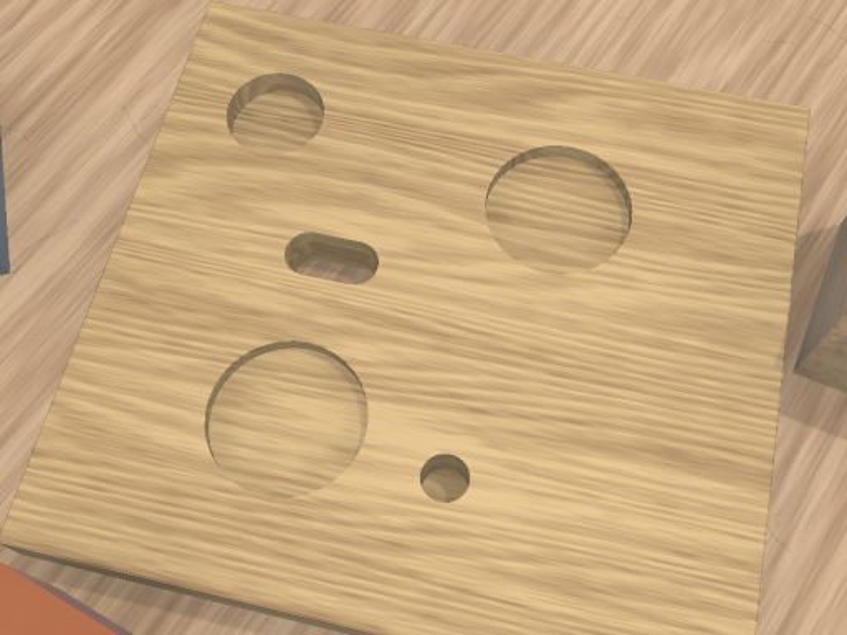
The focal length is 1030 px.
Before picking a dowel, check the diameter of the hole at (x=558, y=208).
approximately 1.5 in
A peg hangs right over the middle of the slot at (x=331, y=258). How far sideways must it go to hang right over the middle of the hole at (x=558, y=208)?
approximately 2.4 in
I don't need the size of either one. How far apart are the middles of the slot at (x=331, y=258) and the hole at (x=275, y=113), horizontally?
approximately 1.9 in
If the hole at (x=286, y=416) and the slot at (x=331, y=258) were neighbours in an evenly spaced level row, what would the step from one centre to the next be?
approximately 1.7 in
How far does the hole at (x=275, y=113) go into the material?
approximately 0.3 in
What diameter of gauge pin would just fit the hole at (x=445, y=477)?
approximately 0.5 in
